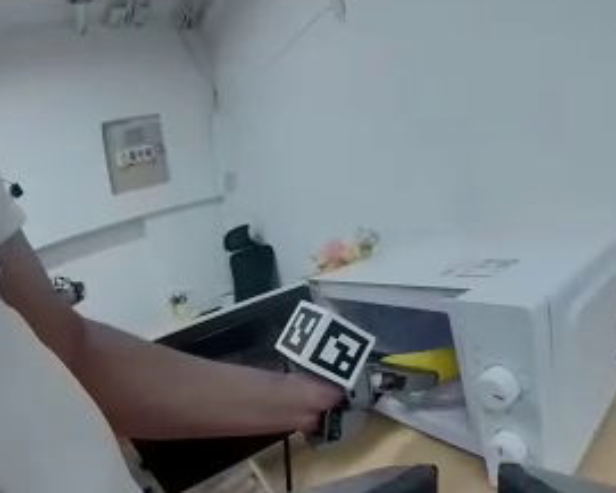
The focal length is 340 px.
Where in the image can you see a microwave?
(521,307)
